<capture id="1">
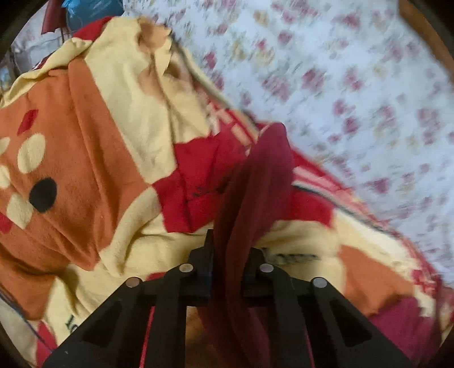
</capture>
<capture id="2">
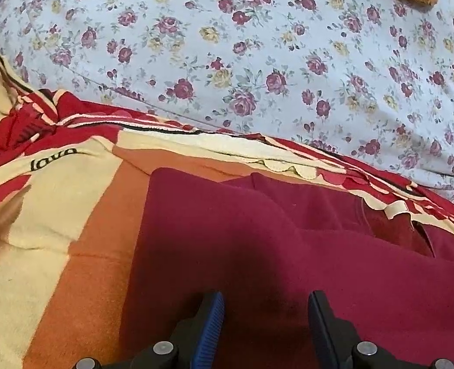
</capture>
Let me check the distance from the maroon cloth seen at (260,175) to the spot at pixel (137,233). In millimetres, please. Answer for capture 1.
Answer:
108
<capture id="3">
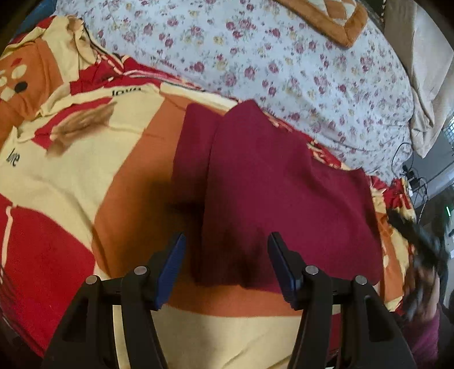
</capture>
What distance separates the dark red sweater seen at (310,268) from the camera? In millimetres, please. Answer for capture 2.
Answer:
145
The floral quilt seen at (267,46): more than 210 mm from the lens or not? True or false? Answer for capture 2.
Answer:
true
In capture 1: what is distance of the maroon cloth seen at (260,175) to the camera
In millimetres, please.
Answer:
118
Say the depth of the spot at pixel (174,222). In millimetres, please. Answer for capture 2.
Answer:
143
